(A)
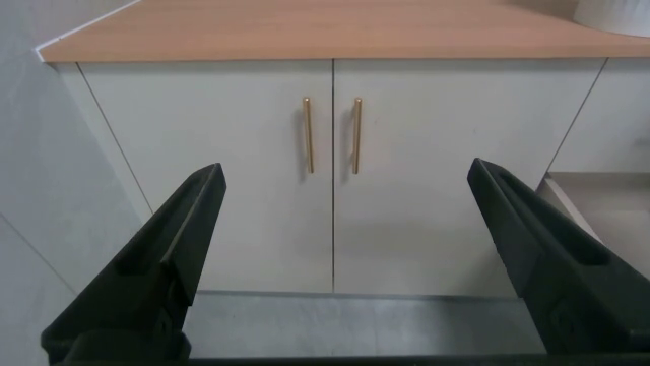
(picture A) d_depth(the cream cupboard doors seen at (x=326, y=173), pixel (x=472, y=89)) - 4.8 inches
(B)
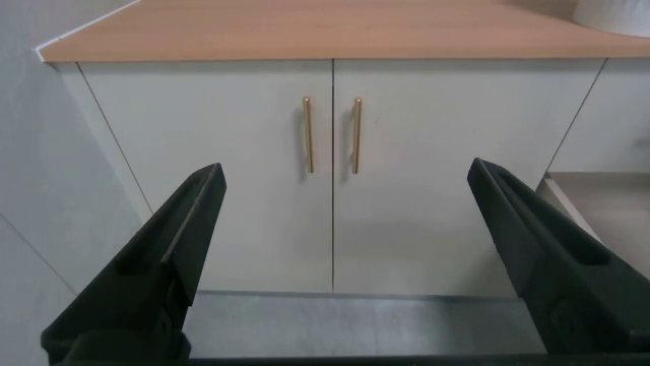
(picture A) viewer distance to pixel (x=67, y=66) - 19.7 inches
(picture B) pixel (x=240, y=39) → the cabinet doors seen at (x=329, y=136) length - 8.2 inches
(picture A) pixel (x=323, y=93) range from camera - 20.1 inches
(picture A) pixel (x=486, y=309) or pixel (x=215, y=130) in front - Pixel (x=215, y=130)
